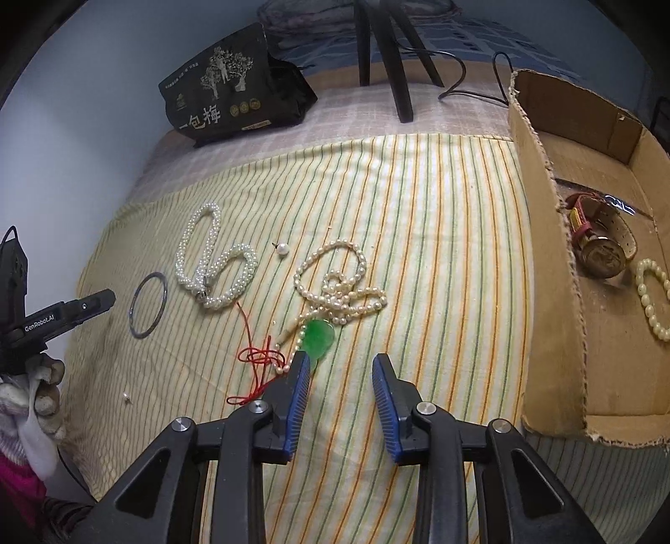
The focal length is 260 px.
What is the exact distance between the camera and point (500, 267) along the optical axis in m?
0.13

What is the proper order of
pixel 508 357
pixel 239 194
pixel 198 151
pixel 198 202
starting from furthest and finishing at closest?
pixel 198 151 → pixel 198 202 → pixel 239 194 → pixel 508 357

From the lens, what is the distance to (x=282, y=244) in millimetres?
177

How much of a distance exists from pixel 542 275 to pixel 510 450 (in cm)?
8.9

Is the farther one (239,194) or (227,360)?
(239,194)

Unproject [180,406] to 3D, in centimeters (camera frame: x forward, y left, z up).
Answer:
(15.6, 12.0, -8.8)

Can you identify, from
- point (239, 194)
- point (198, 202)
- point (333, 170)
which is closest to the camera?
point (333, 170)

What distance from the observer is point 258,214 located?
20.5cm

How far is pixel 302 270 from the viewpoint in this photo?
16.7cm

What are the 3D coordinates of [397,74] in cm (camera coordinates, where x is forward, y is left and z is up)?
(18.7, -6.1, 22.0)

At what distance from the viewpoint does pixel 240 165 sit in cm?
24.5

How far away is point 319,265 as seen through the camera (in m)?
0.17

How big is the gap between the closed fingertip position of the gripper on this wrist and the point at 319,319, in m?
0.03

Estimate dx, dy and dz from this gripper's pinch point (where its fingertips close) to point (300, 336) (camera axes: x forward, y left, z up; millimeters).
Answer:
(18, 23, 10)

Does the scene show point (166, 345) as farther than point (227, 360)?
Yes

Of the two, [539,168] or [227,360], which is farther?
[227,360]

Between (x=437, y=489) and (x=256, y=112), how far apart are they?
0.36 metres

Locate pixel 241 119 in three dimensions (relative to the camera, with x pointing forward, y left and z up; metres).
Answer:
(0.265, 0.125, 0.223)

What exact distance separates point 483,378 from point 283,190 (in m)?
0.20

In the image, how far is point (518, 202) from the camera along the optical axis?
13.8 cm

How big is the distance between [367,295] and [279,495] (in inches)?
5.23

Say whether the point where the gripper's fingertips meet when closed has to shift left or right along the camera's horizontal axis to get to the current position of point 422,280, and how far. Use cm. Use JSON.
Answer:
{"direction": "right", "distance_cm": 4.7}

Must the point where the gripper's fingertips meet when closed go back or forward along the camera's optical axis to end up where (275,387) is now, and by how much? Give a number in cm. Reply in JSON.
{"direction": "back", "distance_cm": 3.9}

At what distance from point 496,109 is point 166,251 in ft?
1.29

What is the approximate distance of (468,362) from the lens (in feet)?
0.38

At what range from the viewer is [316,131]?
23.9 centimetres

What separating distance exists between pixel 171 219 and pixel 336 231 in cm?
22.3
